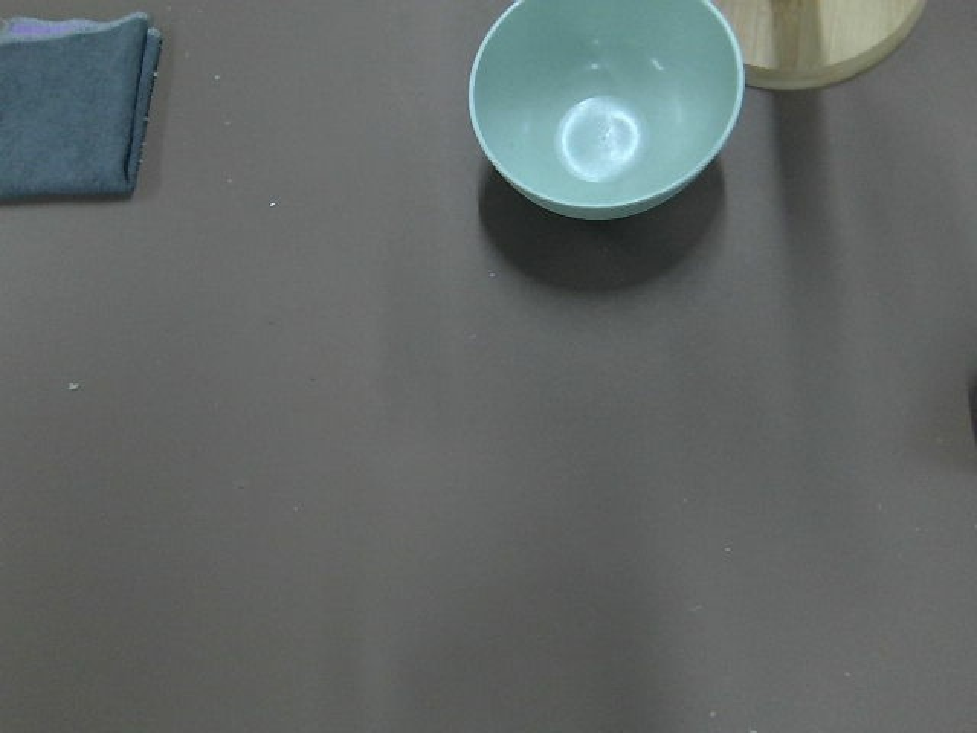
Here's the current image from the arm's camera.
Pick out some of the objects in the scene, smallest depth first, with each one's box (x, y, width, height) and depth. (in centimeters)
- round wooden board: [714, 0, 213, 90], 38.9 cm
- light green bowl: [469, 0, 276, 220], 39.9 cm
- dark blue folded cloth: [0, 12, 162, 187], 46.0 cm

